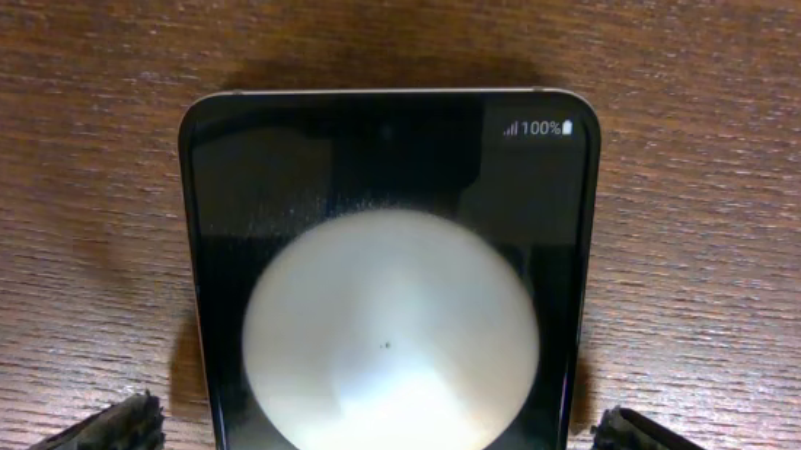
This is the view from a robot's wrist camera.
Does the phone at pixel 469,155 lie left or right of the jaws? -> right
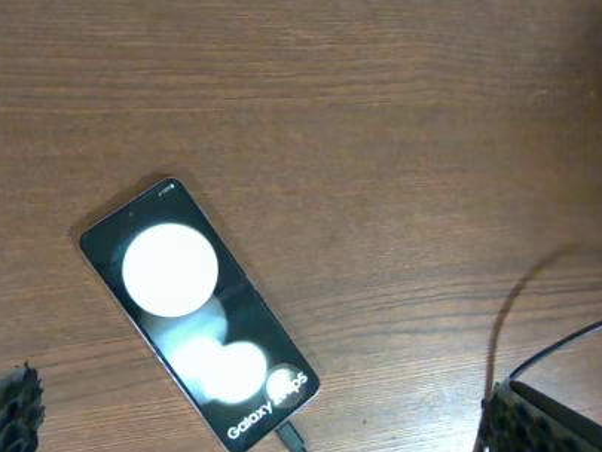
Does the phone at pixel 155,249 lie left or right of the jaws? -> left
